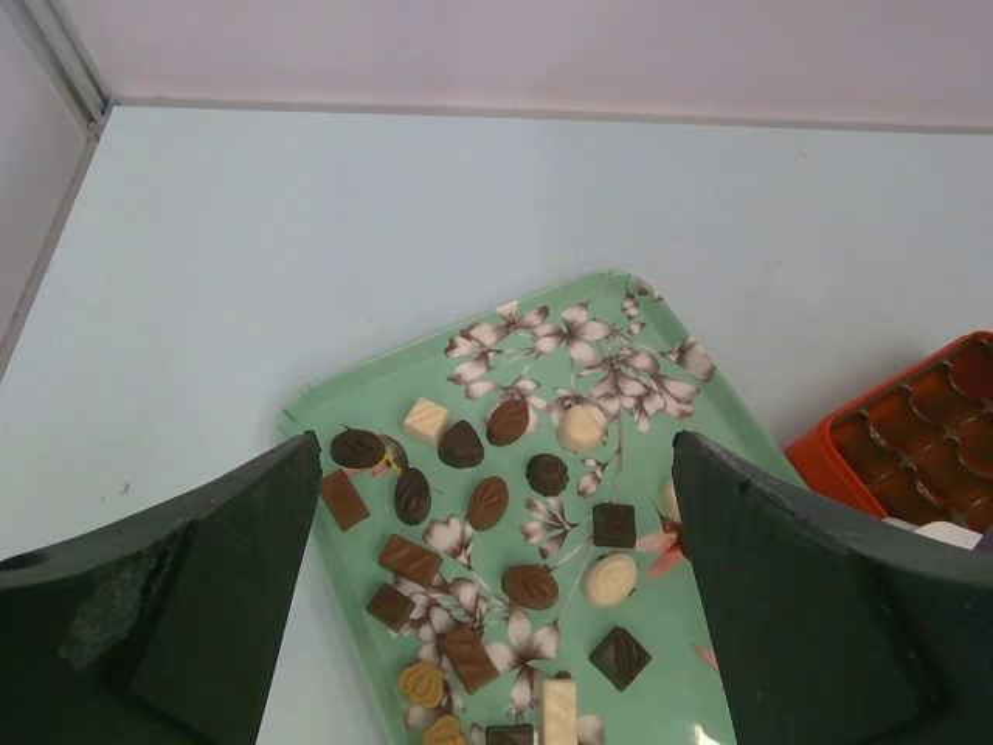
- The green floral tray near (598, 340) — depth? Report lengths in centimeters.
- approx. 47.1 centimeters
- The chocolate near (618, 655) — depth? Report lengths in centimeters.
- approx. 35.5 centimeters
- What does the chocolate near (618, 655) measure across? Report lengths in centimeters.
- approx. 2.7 centimeters
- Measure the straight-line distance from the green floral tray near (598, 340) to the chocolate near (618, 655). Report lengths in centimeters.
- approx. 22.5 centimeters
